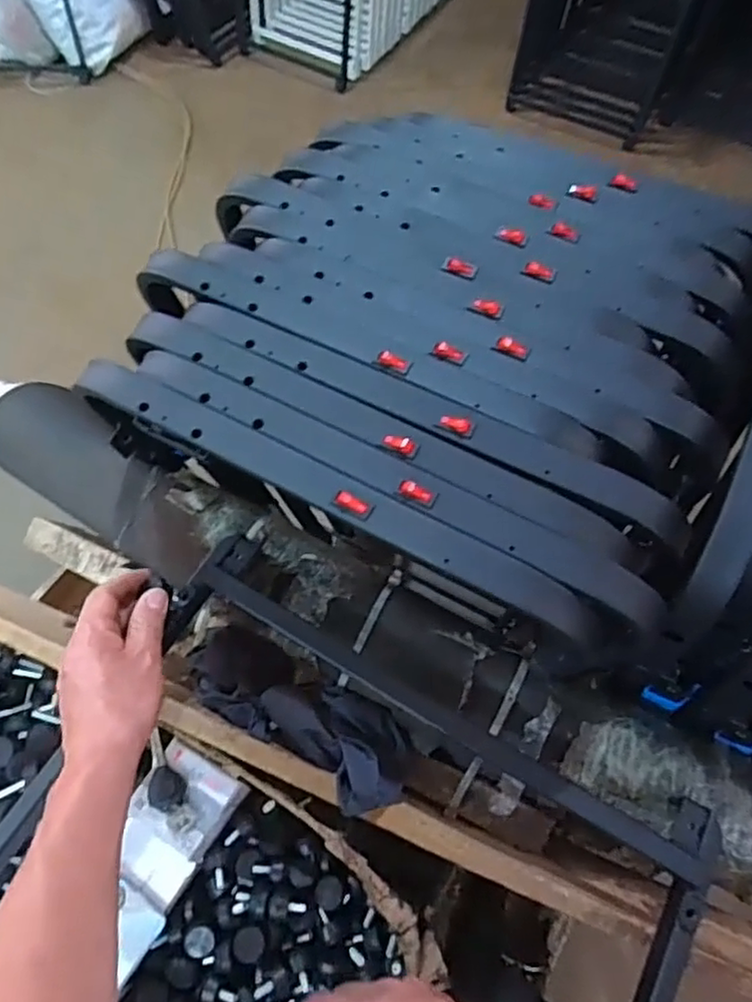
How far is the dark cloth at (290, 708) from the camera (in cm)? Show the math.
Edges: (203, 641), (402, 796)
True size ≈ 23.2 cm
Size in the image = √((402 − 203)² + (796 − 641)²) = 252 px
Focal length ≈ 650 px
Distance = focal length × true size ÷ size in the image = 650 × 23.2 ÷ 252 = 59.8 cm
